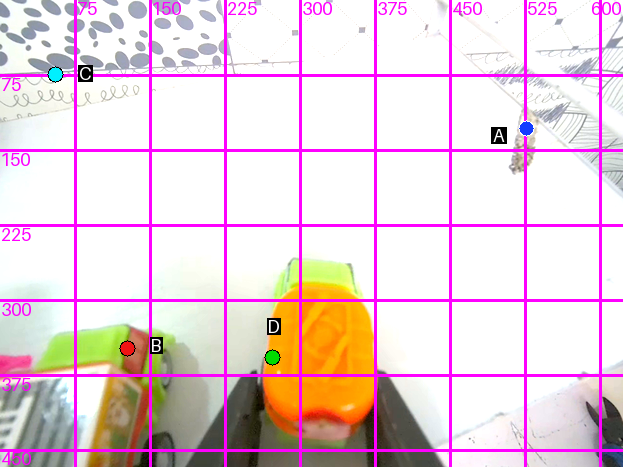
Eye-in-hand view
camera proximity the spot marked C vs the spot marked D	spot marked D
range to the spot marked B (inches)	3.4
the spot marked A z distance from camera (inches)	6.6
